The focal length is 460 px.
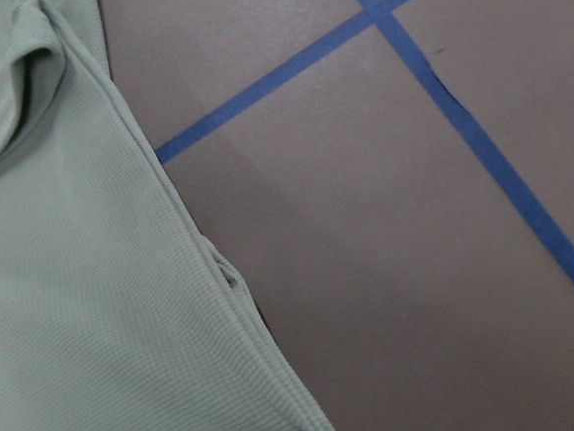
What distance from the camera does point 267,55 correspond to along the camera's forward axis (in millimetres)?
255

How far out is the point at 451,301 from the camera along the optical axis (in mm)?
219

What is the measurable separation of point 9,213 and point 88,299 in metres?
0.08

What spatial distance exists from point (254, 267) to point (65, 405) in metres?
0.12

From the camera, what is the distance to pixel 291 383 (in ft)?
0.60

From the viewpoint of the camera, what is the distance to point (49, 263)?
0.25m

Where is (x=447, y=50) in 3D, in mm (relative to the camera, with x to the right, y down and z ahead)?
(82, -84, 235)

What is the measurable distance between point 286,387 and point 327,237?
0.08 m

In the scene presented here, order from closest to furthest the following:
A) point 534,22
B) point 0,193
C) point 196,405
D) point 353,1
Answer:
point 196,405 → point 534,22 → point 353,1 → point 0,193

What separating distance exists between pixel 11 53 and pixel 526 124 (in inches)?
11.38

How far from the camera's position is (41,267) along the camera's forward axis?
254 mm

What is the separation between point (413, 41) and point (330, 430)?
191 millimetres

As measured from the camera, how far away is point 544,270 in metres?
0.21

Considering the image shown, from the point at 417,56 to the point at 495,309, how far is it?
132 millimetres

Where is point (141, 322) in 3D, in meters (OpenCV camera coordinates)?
(-0.073, 0.054, 0.228)

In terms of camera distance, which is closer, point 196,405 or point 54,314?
point 196,405

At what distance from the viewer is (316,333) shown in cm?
23.0

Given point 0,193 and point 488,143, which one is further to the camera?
point 0,193

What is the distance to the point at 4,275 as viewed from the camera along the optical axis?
0.26 m

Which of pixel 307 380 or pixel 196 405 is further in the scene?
pixel 307 380

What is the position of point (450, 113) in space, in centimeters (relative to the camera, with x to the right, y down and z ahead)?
(8.2, -5.1, 23.0)

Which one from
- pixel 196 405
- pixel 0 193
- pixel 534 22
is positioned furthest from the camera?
pixel 0 193

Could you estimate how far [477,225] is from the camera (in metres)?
0.22
